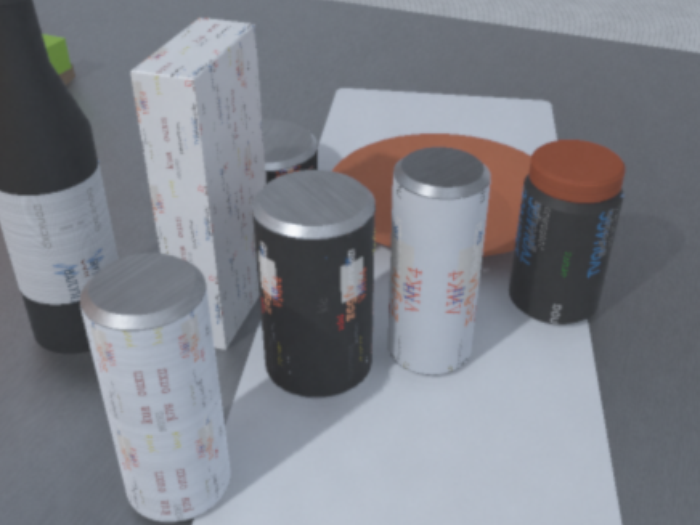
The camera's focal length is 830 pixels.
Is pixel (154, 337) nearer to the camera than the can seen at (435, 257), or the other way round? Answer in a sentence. Of the can seen at (435, 257) and pixel (154, 337), the one in front from the camera's view is pixel (154, 337).
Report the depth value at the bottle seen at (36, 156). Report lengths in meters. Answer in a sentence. The depth of the bottle seen at (36, 156) is 0.448 m.
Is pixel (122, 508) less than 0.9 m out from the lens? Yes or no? yes
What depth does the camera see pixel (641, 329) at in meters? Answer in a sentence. The camera is separated from pixel (641, 329) by 0.544 m.
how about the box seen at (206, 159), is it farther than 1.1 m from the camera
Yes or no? no
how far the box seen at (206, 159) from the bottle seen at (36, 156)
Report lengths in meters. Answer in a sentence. The real-world distance between the box seen at (206, 159) and the bottle seen at (36, 156) is approximately 0.088 m.
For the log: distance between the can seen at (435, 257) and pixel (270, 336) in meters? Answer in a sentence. Measured in 3D, the distance from the can seen at (435, 257) to pixel (270, 336) is 0.105 m.
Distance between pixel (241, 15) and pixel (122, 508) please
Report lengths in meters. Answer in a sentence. Pixel (122, 508) lies at a distance from pixel (241, 15) of about 0.735 m.
